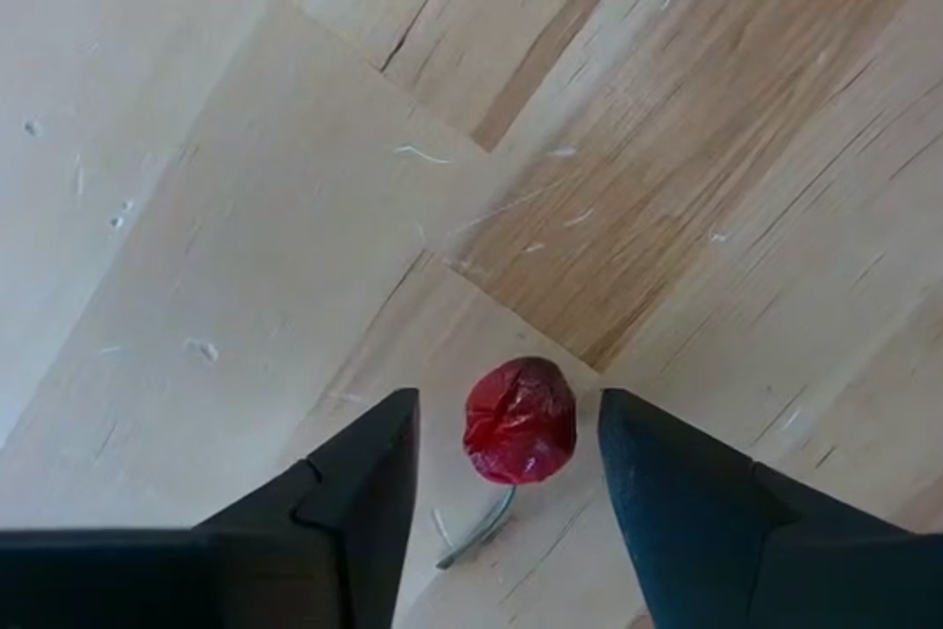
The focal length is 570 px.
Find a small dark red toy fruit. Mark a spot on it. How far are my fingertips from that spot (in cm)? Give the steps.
Where the fingertips would meet: at (521, 418), depth ≈ 11.0 cm
Small dark red toy fruit: at (521, 407), depth ≈ 10.6 cm
Forward = object depth - fingertip depth = 10.6 - 11.0 = -0.4 cm
Right of the fingertips ≈ 0.0 cm
Down from the fingertips ≈ -0.3 cm
Straight-line distance = √(forward² + right² + down²) = √((-0.4)² + 0.0² + (-0.3)²) = 0.5 cm
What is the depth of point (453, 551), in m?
0.126
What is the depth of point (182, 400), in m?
0.115
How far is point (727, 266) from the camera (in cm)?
11.2
